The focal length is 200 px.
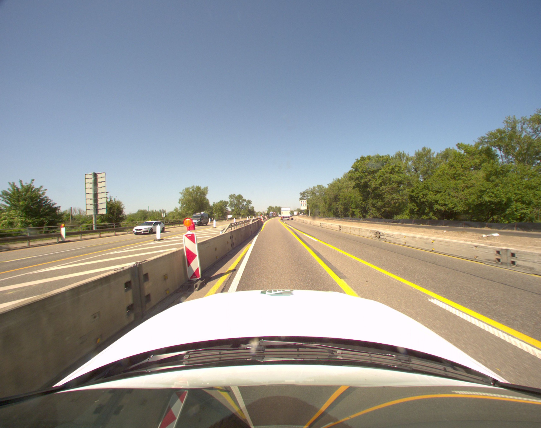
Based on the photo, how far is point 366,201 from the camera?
33.2 m

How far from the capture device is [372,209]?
3233cm

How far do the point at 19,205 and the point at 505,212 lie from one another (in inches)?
1635

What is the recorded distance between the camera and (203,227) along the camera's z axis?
1431 inches

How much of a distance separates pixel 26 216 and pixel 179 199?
4355cm

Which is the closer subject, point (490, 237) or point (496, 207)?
point (490, 237)

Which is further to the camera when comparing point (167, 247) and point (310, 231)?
point (310, 231)

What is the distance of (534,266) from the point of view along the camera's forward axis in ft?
15.6

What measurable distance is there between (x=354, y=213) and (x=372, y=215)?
38.9 ft

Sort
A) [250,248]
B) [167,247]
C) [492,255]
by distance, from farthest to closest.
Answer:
1. [167,247]
2. [250,248]
3. [492,255]

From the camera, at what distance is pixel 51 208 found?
73.3 ft

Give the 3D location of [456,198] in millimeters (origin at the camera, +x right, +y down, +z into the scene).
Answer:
(16850, -1320, 18737)

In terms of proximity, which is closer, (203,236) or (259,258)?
(259,258)

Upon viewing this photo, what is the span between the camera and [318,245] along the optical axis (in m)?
9.83

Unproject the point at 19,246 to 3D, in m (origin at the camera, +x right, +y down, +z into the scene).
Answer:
(-18.73, 2.42, 14.87)

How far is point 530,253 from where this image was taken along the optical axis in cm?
481

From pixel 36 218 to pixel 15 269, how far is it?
19.7 meters

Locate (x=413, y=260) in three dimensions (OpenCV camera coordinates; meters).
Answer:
(4.30, 1.47, 6.27)

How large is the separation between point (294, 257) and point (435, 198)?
18873mm

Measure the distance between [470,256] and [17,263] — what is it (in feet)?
59.7

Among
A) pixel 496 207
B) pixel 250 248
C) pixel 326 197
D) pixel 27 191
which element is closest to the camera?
pixel 250 248

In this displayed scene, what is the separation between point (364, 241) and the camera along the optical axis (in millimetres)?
10869

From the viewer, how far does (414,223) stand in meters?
21.7
